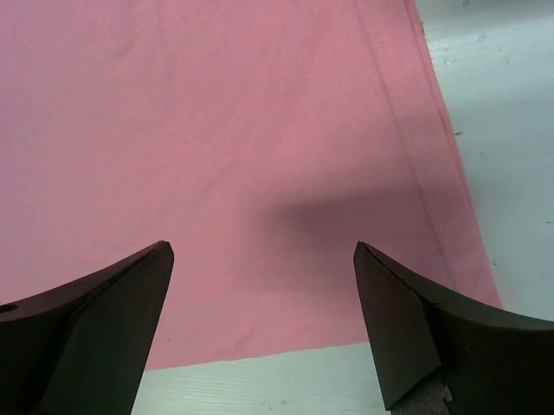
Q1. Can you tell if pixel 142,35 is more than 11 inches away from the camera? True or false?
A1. False.

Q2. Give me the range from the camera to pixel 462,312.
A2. 3.0 inches.

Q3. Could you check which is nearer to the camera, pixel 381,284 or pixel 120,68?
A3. That would be pixel 381,284.

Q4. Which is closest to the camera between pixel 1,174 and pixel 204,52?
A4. pixel 204,52

